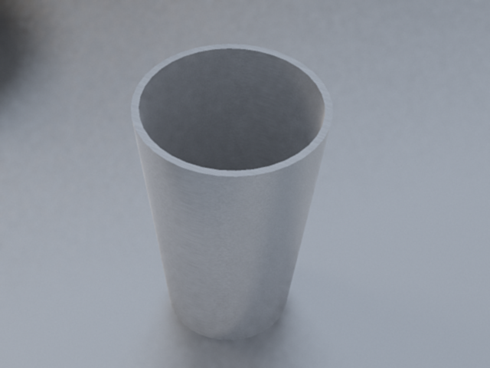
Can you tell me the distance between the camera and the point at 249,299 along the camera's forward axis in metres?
0.442

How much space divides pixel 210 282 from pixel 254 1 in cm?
26.6

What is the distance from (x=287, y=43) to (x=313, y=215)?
13.9 cm

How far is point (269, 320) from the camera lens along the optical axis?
1.525 feet

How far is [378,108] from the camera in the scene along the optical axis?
0.579 meters

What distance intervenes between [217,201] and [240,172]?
0.017 m

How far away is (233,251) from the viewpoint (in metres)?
0.413

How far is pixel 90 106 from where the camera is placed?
574 millimetres

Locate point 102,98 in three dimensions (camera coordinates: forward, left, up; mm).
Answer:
(579, 79, 47)

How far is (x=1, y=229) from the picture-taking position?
0.509 m

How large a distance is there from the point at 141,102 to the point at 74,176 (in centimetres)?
13.8

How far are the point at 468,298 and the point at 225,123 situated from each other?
0.461 feet

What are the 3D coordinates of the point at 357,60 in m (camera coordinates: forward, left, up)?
(0.609, -0.066, 0.072)

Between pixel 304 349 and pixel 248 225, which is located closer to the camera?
pixel 248 225

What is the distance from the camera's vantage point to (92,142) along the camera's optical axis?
1.817 feet

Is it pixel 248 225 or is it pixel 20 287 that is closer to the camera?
pixel 248 225

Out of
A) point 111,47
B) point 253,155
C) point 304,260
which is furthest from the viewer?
point 111,47

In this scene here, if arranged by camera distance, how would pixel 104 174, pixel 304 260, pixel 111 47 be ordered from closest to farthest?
pixel 304 260
pixel 104 174
pixel 111 47

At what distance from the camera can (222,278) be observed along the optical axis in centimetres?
42.8

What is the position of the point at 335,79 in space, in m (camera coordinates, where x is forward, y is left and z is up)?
(0.596, -0.052, 0.059)

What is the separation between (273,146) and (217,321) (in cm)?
7.9

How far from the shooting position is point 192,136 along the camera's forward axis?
45.2 centimetres
